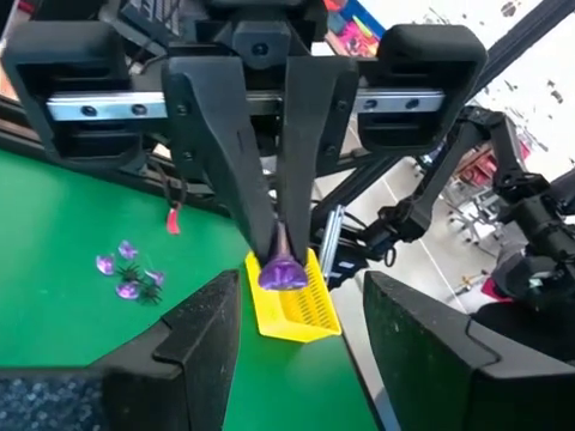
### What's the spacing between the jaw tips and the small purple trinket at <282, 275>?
Something like 0.3 in.

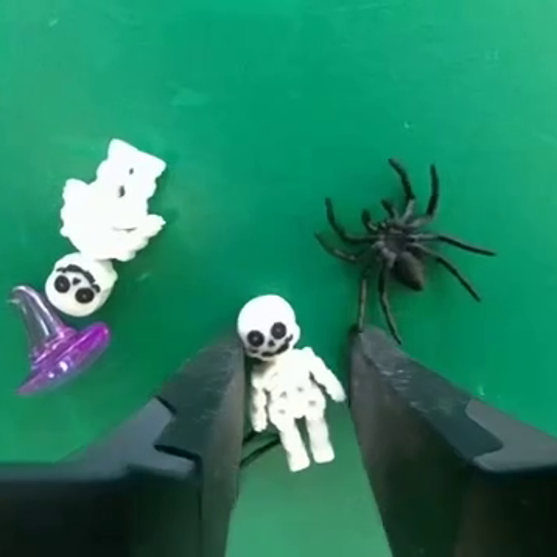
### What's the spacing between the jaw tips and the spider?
Something like 1.3 in.

